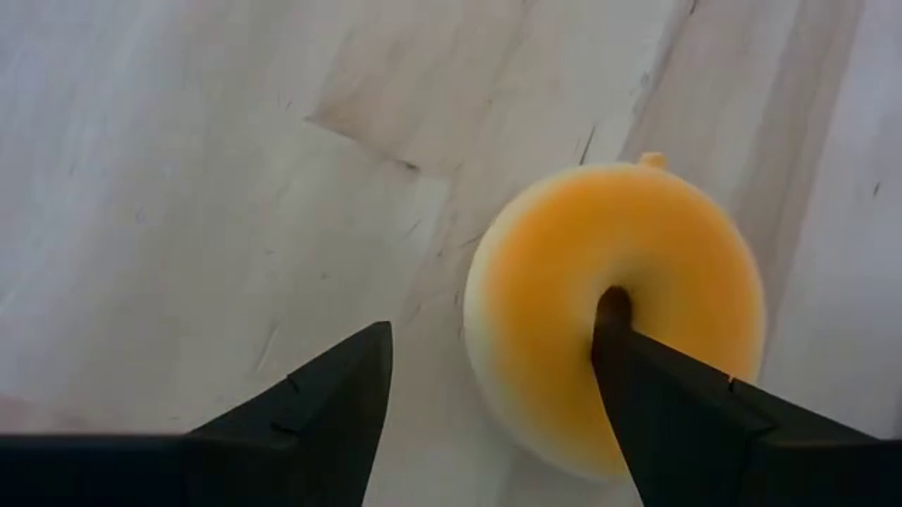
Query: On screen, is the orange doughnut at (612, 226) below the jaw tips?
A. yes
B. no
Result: B
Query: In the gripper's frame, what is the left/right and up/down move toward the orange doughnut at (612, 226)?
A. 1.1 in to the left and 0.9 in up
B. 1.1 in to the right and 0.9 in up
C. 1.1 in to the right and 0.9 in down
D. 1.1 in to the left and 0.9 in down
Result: B
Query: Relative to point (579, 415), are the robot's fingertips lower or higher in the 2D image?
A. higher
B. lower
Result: A
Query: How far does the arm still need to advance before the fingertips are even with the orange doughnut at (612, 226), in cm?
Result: 1.3 cm.
